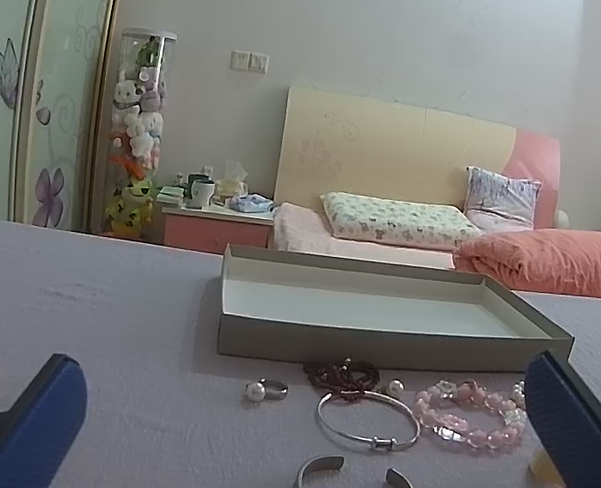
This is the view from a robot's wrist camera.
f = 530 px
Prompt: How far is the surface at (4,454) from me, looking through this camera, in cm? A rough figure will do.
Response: 7cm, roughly.

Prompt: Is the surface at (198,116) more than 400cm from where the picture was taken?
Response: nope

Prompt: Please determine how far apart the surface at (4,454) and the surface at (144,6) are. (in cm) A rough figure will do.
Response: approx 256cm

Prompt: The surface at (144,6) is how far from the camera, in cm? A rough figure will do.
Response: 225cm.

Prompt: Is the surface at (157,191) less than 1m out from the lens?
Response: nope

